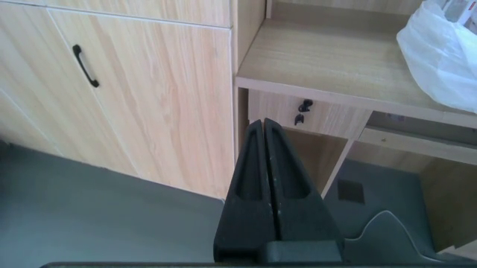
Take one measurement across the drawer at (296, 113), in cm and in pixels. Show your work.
True size ≈ 26.4 cm
Edge pixels: (249, 105), (364, 125)
Size in the image = sqrt((364 - 249)^2 + (125 - 105)^2) = 117 px
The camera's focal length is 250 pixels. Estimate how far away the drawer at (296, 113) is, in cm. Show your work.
Depth = focal length * true size / size in the image = 250 * 26.4 / 117 = 56.4 cm
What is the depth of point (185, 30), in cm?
48.7
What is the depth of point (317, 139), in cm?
106.9
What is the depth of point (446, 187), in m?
0.936
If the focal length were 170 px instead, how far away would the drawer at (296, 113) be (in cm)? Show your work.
Depth = focal length * true size / size in the image = 170 * 26.4 / 117 = 38.4 cm
